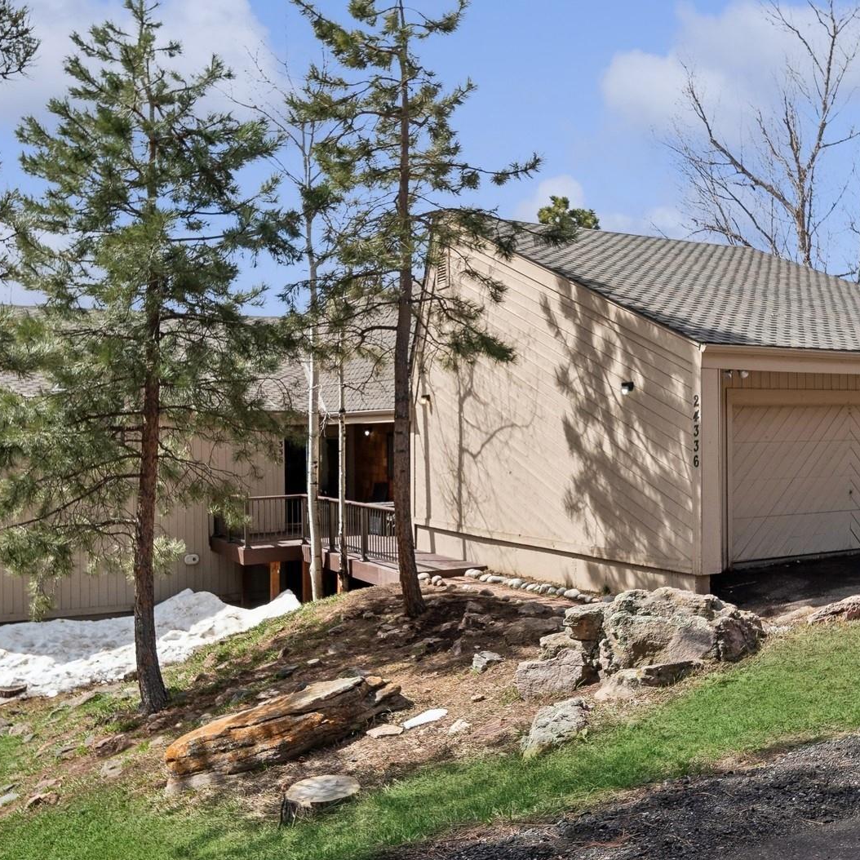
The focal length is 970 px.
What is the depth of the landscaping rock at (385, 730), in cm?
794.5
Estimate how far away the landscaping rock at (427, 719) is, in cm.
807.0
